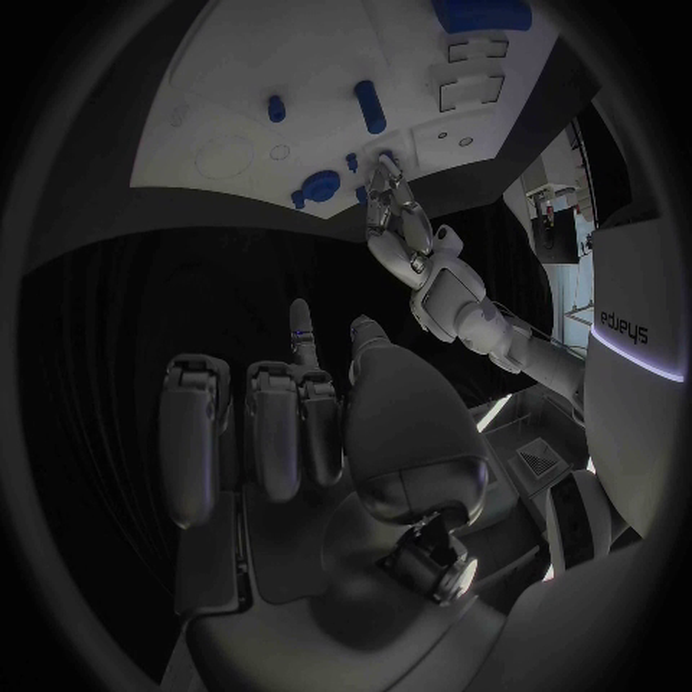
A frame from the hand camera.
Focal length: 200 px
Operator: Which sits in front relative to the camera, point [237, 199] or point [506, 453]?
a. point [237, 199]
b. point [506, 453]
Robot: a. point [237, 199]
Operator: Please tell me the depth of point [480, 382] as seen from the camera.
a. 0.699 m
b. 1.119 m
Robot: b. 1.119 m
Operator: Which sits in front relative to the camera, point [221, 166] or point [254, 180]?
a. point [254, 180]
b. point [221, 166]
Robot: b. point [221, 166]
Operator: What's the distance from my viewpoint to point [297, 228]?
a. 0.229 m
b. 0.448 m
Robot: b. 0.448 m
Operator: How far back from the lens is point [260, 173]?
a. 0.194 m
b. 0.378 m
c. 0.738 m
Robot: a. 0.194 m
Operator: Distance of point [480, 382] relative to point [221, 166]?
a. 2.397 m
b. 1.500 m
c. 0.939 m
d. 3.829 m
Robot: b. 1.500 m
Operator: Quick check: how far is point [506, 453] from point [297, 228]?
a. 3.028 m
b. 1.727 m
Robot: a. 3.028 m
Operator: Can you measure point [260, 173] to point [237, 199]?
a. 0.062 m
b. 0.095 m
Robot: a. 0.062 m
